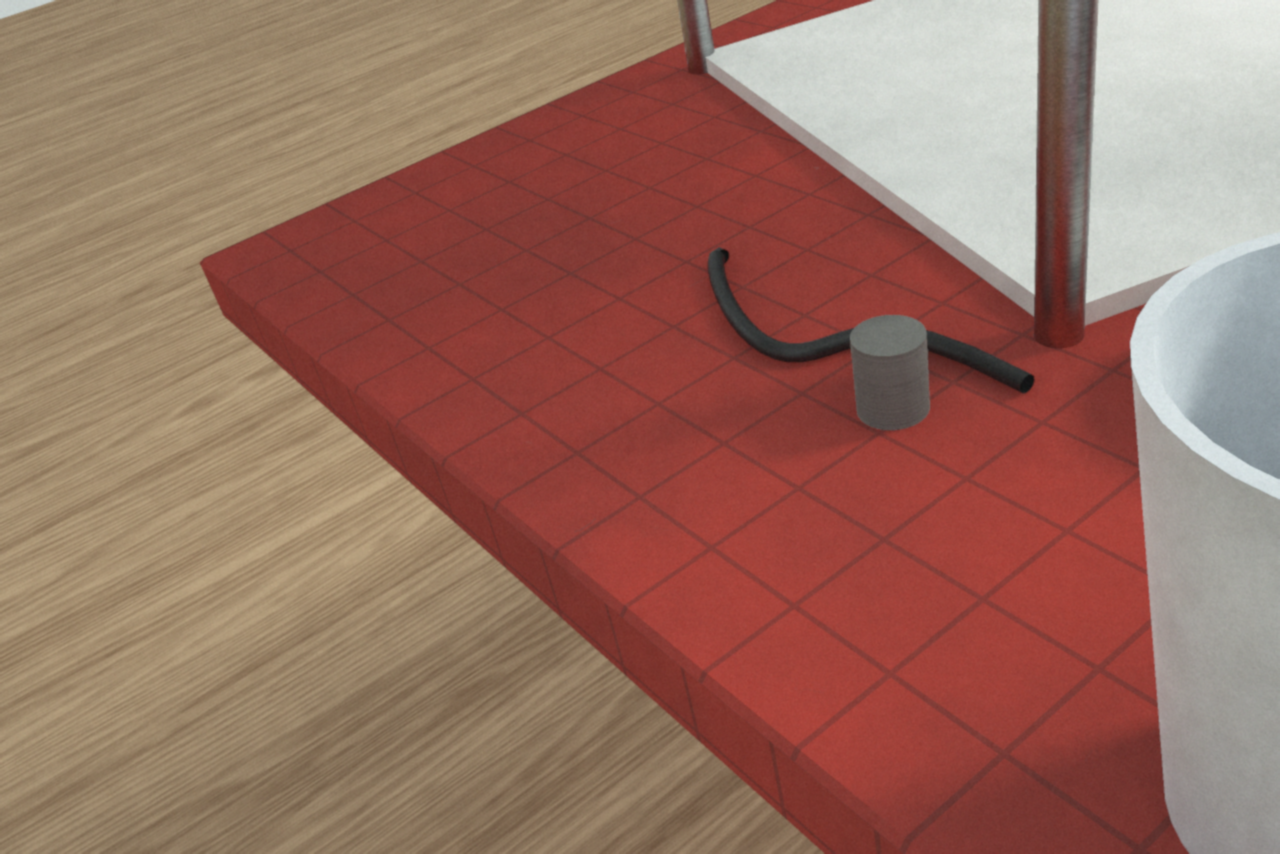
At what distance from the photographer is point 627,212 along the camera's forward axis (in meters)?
0.453

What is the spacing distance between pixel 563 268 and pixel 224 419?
51.44 inches

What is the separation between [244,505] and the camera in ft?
4.743

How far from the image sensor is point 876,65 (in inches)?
19.90

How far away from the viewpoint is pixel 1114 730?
0.758ft

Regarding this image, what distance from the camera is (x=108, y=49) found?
3.337m

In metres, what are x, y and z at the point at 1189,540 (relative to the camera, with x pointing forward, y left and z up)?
(0.159, -0.074, -0.015)

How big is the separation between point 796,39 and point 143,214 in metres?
2.023

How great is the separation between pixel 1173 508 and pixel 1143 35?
384 millimetres

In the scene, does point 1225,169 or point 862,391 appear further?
point 1225,169

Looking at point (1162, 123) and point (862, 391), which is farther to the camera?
point (1162, 123)

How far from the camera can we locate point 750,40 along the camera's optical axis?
55.9cm

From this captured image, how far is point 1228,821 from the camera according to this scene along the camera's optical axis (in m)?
0.188

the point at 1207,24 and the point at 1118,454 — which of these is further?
the point at 1207,24

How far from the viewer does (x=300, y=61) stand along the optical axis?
9.519 ft

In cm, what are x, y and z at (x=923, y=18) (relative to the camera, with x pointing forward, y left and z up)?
(54.0, -12.9, 18.6)

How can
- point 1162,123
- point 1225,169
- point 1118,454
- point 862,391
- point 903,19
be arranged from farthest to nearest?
point 903,19
point 1162,123
point 1225,169
point 862,391
point 1118,454

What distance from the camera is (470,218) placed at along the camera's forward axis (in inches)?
18.69

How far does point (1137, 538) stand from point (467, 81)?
245.8 centimetres

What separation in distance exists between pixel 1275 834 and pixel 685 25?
44.6 cm

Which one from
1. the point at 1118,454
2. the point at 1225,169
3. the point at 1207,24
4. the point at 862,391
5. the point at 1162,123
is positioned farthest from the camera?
the point at 1207,24

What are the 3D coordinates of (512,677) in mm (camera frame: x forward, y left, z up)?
(1137, 122, -240)

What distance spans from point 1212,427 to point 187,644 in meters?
1.234
